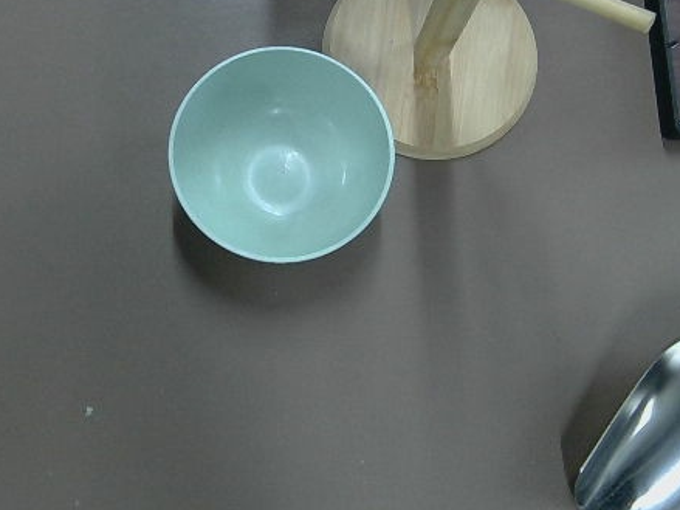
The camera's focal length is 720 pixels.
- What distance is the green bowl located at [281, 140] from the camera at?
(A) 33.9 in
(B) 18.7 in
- (B) 18.7 in
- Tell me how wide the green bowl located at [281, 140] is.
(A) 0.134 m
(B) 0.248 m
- (A) 0.134 m
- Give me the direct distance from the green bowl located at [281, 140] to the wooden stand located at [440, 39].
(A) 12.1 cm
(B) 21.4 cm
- (A) 12.1 cm
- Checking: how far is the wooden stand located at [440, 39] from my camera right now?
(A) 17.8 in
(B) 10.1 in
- (A) 17.8 in
